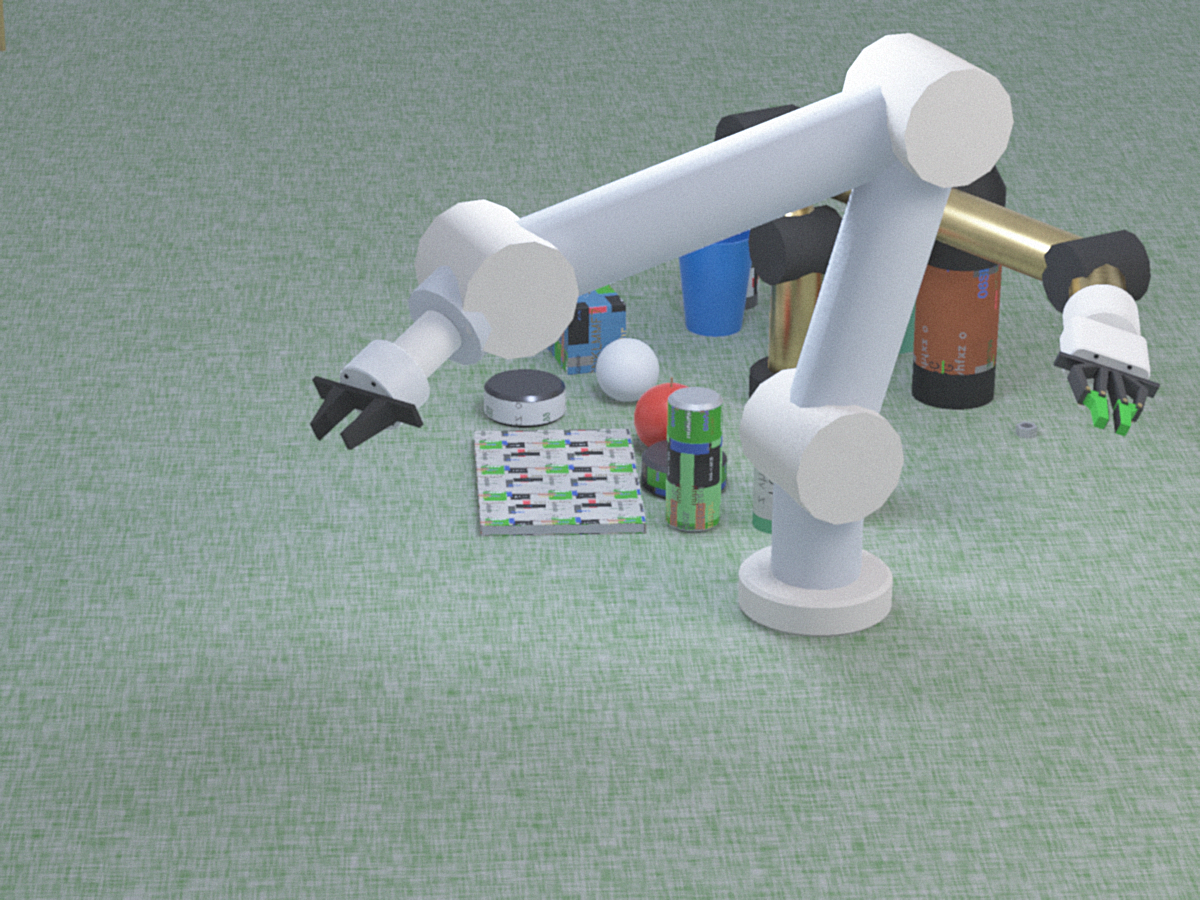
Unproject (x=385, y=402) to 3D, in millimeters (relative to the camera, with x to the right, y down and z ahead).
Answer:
(-180, -40, 2833)

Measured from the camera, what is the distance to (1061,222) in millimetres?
4099

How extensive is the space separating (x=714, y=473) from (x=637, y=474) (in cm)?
14.2

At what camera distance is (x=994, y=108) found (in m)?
2.921

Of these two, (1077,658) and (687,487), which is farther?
(687,487)

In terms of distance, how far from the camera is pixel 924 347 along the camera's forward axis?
139.32 inches

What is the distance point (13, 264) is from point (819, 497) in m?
1.306

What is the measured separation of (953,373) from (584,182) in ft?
2.730

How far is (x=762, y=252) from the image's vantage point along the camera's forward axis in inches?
137.53

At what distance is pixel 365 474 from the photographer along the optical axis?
337.7 centimetres

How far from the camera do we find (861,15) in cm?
493.3

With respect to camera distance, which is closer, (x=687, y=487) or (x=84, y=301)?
(x=687, y=487)

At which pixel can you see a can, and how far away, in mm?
(694,459), 3220 mm

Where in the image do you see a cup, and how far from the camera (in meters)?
(716, 286), 3.705 meters

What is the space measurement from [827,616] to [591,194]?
44.1 cm

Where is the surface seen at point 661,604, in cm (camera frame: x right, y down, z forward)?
(5.7, 14.2, 310.9)

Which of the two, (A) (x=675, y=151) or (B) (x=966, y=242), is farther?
(A) (x=675, y=151)

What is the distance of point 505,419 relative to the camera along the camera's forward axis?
3.488 metres

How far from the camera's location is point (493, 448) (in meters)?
3.411
